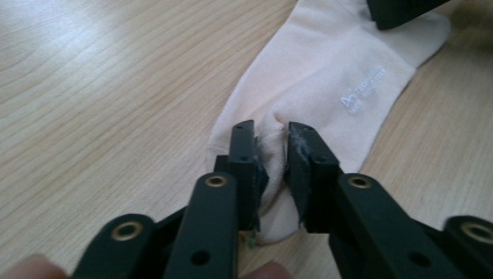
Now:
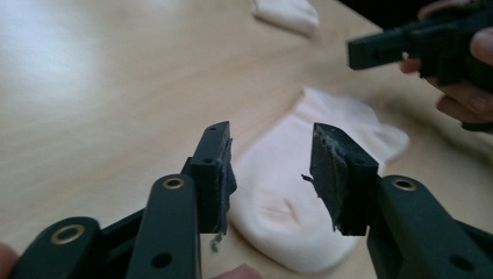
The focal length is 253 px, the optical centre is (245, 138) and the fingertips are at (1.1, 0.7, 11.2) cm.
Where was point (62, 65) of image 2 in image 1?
out of view
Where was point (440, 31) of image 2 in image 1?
out of view
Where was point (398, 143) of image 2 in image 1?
[434, 36]
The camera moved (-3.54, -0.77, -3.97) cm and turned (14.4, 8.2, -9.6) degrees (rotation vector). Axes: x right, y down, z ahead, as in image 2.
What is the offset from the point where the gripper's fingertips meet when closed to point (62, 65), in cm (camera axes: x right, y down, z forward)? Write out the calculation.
In image 1: out of view, so can't triangulate
Estimated depth ~ 16.3 cm
Right of the camera ~ -12.0 cm
Down from the camera ~ -4.8 cm
From the fingertips = (right, down, depth) - fingertips = (-12.0, -4.8, 16.3) - (1.1, 0.7, 11.2) = (-13.1, -5.5, 5.1) cm
Between the fingers? no
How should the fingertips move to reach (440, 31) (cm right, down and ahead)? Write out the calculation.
In image 1: out of view, so can't triangulate
Estimated depth ~ 18.7 cm
Right of the camera ~ 14.6 cm
Down from the camera ~ -8.0 cm
From the fingertips = (right, down, depth) - fingertips = (14.6, -8.0, 18.7) - (1.1, 0.7, 11.2) = (13.5, -8.7, 7.5) cm
Between the fingers? no
